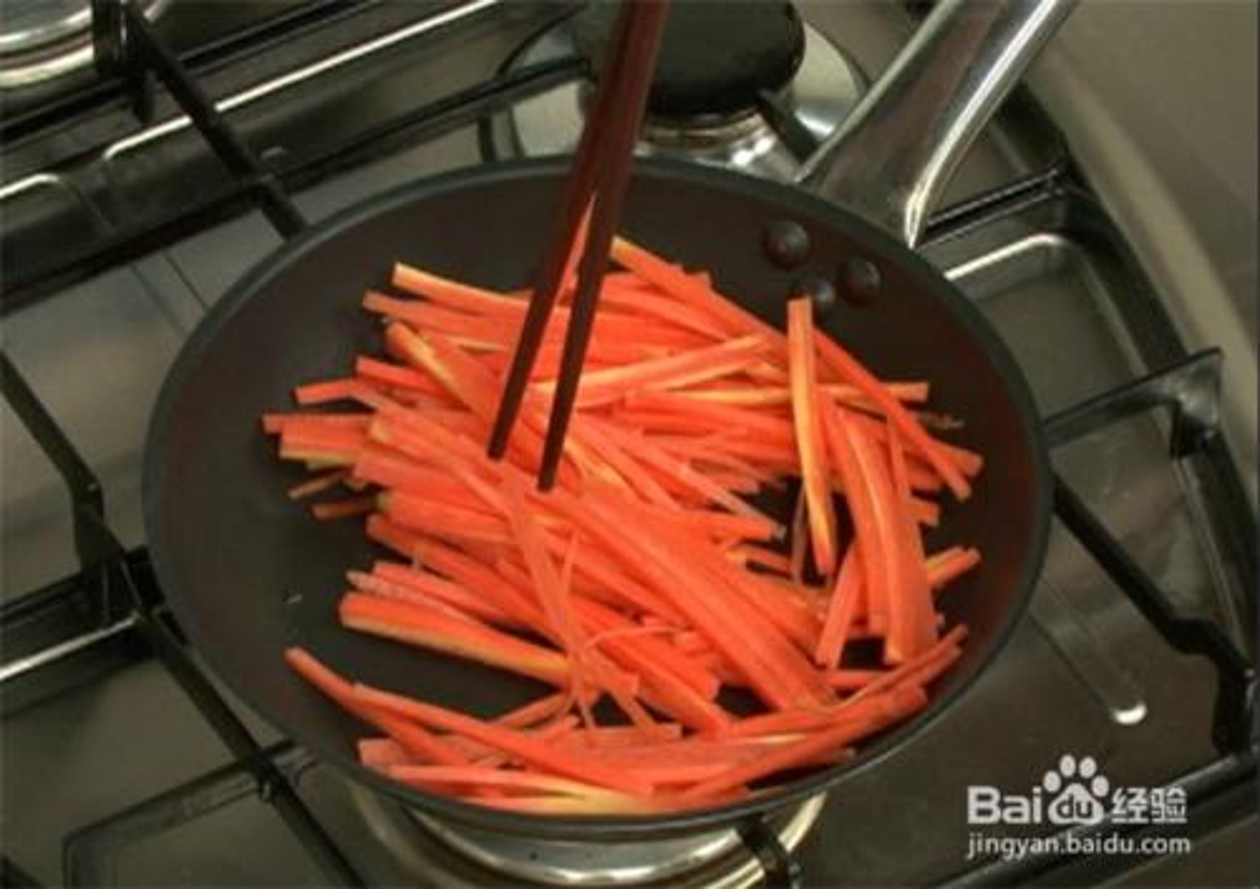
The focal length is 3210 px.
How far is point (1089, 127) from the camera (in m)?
1.083
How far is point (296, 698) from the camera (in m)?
0.887
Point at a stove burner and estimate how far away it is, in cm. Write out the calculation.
Pixel: (724, 99)
Edges: (487, 124), (860, 89)
Span in pixels = √((860 − 487)² + (124 − 89)²) = 375 px
Physical span ≈ 12.4 cm
Distance = focal length × physical span / span in pixels = 3210 × 12.4 / 375 = 106.1 cm
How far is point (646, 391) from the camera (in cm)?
95.0
